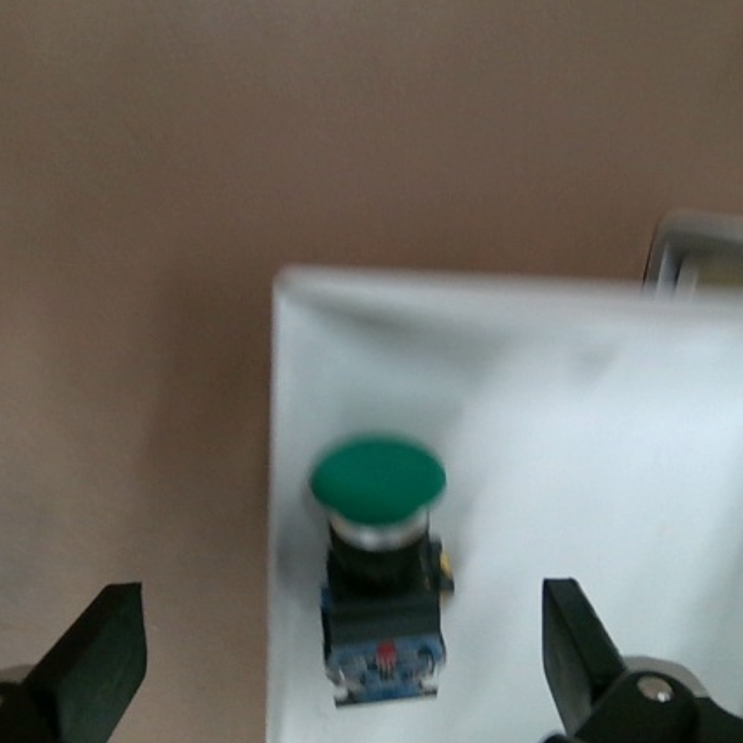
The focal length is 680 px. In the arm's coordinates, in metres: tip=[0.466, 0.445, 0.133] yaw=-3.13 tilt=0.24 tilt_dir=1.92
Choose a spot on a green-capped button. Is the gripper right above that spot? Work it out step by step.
Green-capped button: pixel (374, 479)
Going straight down, the gripper lands at: (340, 495)
Error right in the picture ≈ 0.011 m
Error up in the picture ≈ 0.001 m
Picture right, in the arm's axes = (cos(yaw), sin(yaw)) = (cos(-3.13), sin(-3.13)) = (-1.000, -0.012)
Picture up, in the arm's axes = (-sin(yaw), cos(yaw)) = (0.012, -1.000)
Move = error right * picture right + error up * picture up = 0.011 * (-1.000, -0.012) + 0.001 * (0.012, -1.000) = (-0.011, -0.001) m
New position = tip + move = (0.466, 0.445) + (-0.011, -0.001) = (0.455, 0.444) m
Length of the move = sqrt((-0.011)^2 + (-0.001)^2) = 0.011 m
Lined up (within 0.02 m)? 0.011 < 0.02, so yes
